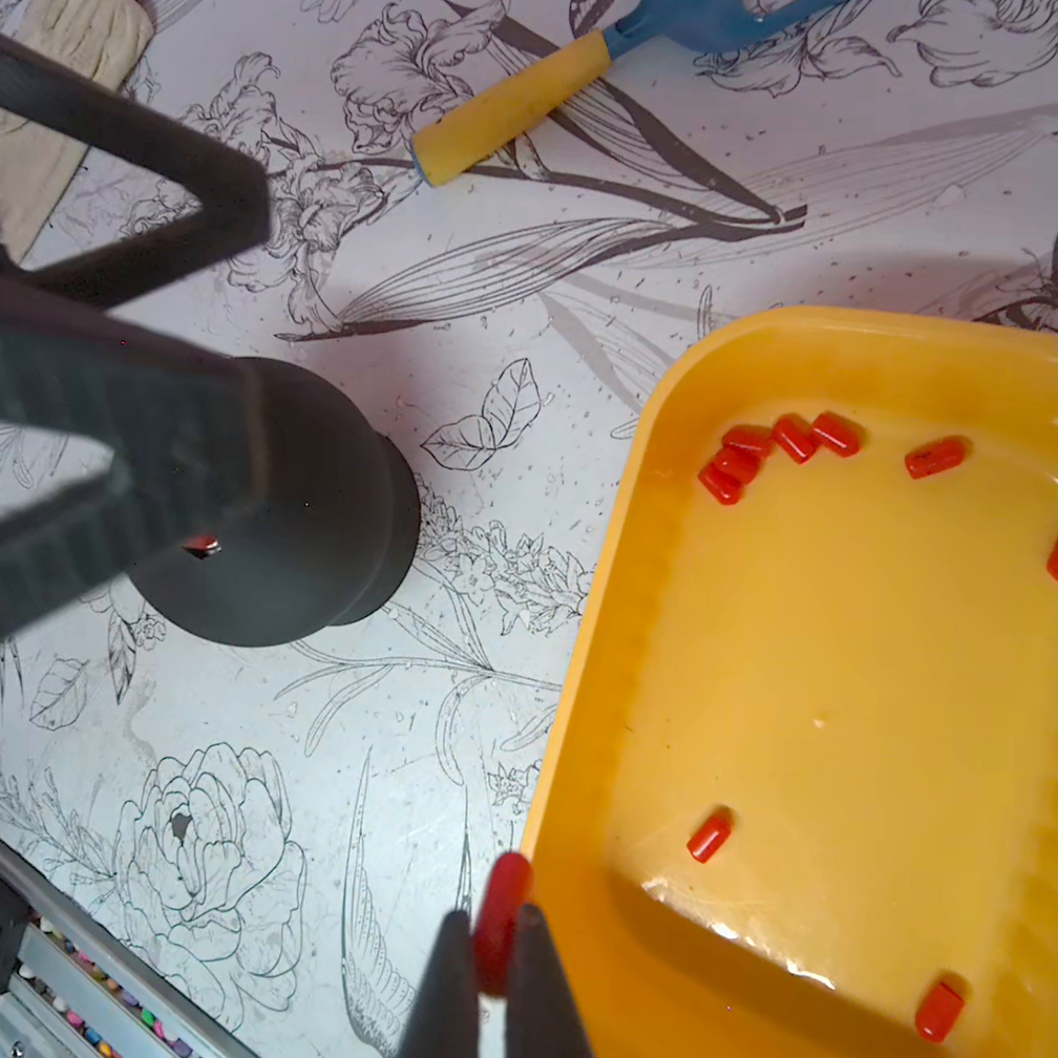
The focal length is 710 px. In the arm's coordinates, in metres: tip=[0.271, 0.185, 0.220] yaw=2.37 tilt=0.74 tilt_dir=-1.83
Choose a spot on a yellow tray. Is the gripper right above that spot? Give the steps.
Yellow tray: pixel (839, 668)
Spot straight below the gripper: (706, 770)
Error right in the image ≈ 0.050 m
Error up in the image ≈ 0.037 m
Image right, in the arm's axes = (cos(yaw), sin(yaw)) = (cos(2.37), sin(2.37)) = (-0.717, 0.697)
Image up, in the arm's axes = (-sin(yaw), cos(yaw)) = (-0.697, -0.717)
Move = error right · image right + error up · image up = 0.050 · (-0.717, 0.697) + 0.037 · (-0.697, -0.717) = (-0.062, 0.008) m
New position = tip + move = (0.271, 0.185) + (-0.062, 0.008) = (0.209, 0.193) m
Length of the move = √((-0.062)² + 0.008²) = 0.063 m
Lined up (within 0.02 m)? 0.063 ≥ 0.02, so no
